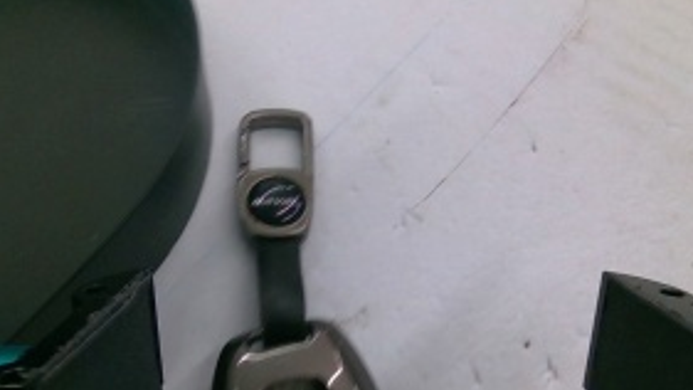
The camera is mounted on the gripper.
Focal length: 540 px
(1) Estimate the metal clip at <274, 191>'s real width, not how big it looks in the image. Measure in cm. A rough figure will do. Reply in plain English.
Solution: The width of the metal clip at <274, 191> is 2 centimeters.
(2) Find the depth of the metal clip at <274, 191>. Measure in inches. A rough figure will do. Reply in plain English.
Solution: Looking through the camera, the metal clip at <274, 191> is about 6 inches away.
